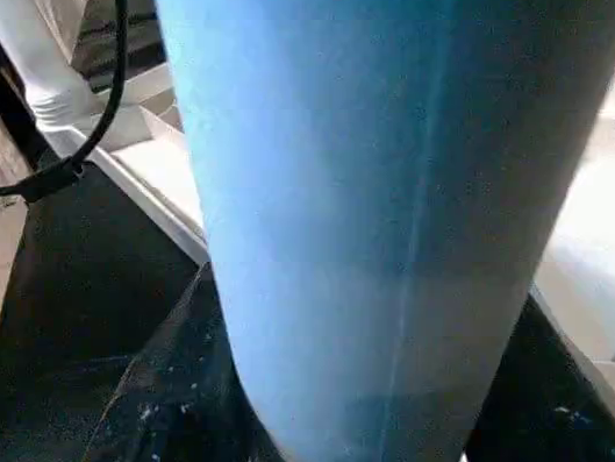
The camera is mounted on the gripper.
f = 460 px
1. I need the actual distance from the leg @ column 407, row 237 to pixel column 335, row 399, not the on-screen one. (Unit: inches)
~1.1 inches
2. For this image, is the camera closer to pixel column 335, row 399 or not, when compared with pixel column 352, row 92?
no
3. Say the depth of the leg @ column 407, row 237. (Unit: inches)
~1.8 inches
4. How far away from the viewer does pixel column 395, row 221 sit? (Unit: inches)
~1.8 inches
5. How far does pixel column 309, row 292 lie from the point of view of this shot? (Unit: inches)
~2.1 inches
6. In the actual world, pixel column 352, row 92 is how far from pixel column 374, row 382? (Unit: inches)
~1.5 inches
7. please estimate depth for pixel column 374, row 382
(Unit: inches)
~2.3 inches
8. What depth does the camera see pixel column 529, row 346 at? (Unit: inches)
~2.7 inches
